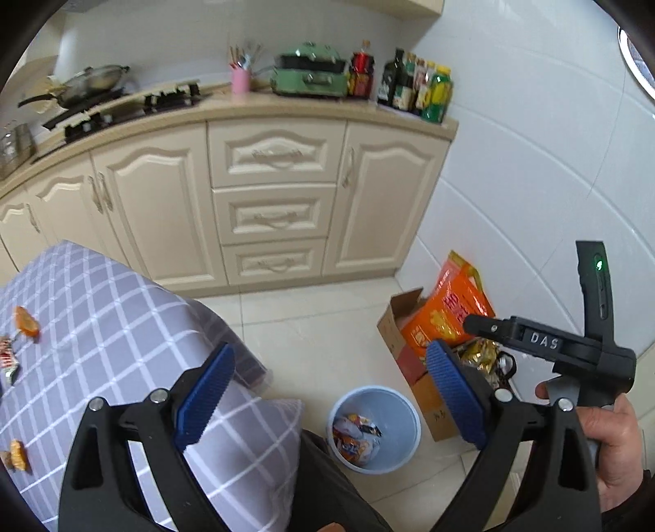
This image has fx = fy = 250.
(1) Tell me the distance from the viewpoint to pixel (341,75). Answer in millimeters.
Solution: 625
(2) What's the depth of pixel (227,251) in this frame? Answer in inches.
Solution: 34.3
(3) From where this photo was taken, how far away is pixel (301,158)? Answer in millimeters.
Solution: 697
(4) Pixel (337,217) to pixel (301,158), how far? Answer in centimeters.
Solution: 27.3
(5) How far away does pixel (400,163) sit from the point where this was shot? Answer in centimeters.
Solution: 78.9
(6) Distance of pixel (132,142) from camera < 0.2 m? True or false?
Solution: False.
